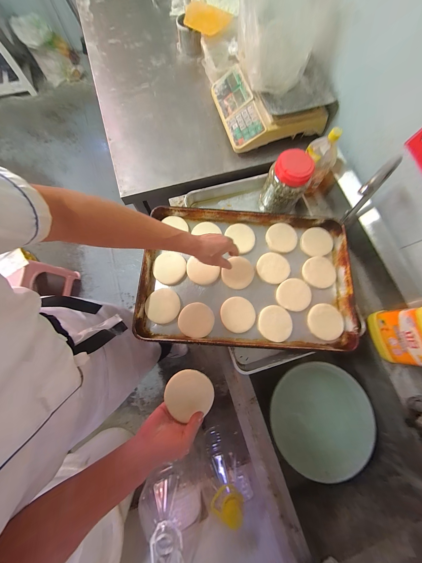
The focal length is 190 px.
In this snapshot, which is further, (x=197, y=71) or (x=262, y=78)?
(x=197, y=71)

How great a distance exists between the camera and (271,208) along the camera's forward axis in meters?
0.668

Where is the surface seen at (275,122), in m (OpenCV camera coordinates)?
(0.231, -0.573, 0.685)

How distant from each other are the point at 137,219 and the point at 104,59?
1186mm

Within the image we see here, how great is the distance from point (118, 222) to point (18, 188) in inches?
4.72

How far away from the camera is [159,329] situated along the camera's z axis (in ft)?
1.792

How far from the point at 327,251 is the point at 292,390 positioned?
61.8 centimetres

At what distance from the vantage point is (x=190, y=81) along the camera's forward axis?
0.909 m

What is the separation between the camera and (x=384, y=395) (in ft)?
2.154

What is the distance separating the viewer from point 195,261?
0.592 meters

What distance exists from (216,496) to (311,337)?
0.803 meters

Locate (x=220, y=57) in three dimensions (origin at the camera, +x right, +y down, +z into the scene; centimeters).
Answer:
(4.2, -97.9, 83.2)

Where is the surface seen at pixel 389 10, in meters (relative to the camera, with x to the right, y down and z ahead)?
(0.717, -1.087, 0.764)

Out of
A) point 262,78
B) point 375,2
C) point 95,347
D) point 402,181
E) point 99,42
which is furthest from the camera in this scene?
point 99,42

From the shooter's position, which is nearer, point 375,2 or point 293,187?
point 293,187

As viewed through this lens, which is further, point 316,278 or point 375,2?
point 375,2

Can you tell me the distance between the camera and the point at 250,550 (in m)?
0.744

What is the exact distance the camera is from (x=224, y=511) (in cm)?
77.6

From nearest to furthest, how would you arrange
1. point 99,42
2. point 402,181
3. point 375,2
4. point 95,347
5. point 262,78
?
point 95,347, point 402,181, point 262,78, point 375,2, point 99,42

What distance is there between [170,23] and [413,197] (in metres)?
1.583

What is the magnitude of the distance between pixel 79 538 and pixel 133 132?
1.132m

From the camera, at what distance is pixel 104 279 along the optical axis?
4.780 ft

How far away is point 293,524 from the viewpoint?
1.647ft
